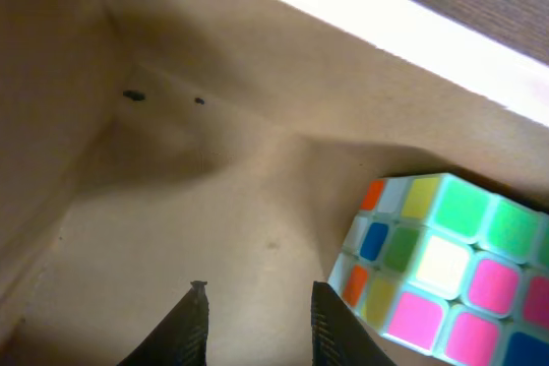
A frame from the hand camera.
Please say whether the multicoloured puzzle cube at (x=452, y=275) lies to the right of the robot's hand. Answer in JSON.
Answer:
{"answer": true}
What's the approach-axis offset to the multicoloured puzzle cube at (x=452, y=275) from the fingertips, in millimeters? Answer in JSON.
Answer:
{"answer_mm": 11}
